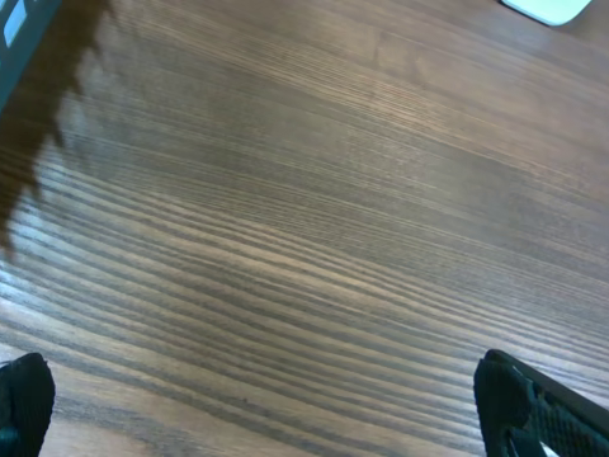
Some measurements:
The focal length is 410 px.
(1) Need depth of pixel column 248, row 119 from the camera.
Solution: 28.6 cm
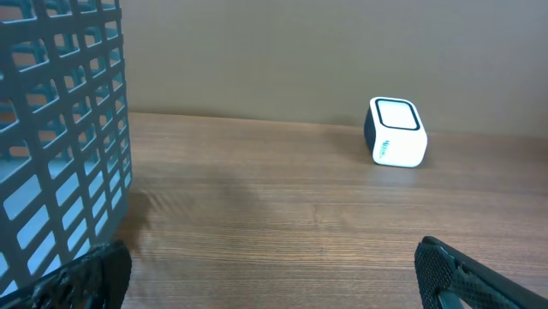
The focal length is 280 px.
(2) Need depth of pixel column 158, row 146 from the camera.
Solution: 49.6 cm
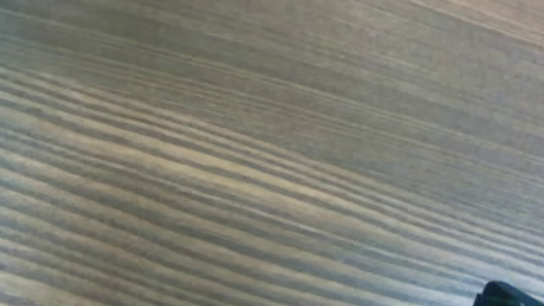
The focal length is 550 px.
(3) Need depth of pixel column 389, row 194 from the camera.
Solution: 28.2 cm
